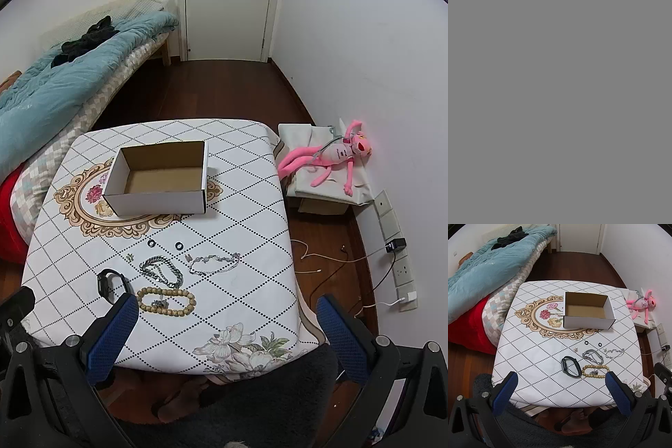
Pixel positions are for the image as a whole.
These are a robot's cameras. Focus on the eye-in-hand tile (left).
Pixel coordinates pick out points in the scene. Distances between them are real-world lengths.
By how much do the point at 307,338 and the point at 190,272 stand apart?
23.1 centimetres

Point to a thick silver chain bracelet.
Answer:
(162, 271)

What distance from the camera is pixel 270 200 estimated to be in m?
0.399

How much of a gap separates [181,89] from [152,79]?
1.411ft

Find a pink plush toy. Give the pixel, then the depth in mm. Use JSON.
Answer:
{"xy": [336, 155], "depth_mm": 737}

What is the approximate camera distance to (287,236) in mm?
367

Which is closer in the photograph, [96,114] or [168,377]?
[168,377]

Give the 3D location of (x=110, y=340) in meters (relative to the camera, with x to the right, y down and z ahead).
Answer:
(-0.049, 0.050, 0.072)

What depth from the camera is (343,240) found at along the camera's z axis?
84.3 centimetres

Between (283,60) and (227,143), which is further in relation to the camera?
(283,60)

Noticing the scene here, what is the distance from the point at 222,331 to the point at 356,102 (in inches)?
38.60

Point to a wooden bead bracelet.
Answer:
(166,302)

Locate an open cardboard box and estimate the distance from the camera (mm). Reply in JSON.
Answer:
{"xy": [160, 179], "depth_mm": 414}

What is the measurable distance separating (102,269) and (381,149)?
2.994 ft

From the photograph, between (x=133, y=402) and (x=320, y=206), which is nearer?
(x=133, y=402)

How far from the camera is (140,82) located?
4.912 feet

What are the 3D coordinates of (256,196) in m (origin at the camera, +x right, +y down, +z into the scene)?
(0.063, -0.054, 0.404)

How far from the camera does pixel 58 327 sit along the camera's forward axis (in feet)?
0.869

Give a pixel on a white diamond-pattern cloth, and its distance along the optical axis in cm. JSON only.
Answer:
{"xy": [256, 214], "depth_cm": 38.6}

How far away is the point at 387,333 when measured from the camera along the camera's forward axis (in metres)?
0.529

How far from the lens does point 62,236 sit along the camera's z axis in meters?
0.349

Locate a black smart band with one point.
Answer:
(112, 281)

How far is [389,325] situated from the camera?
528mm
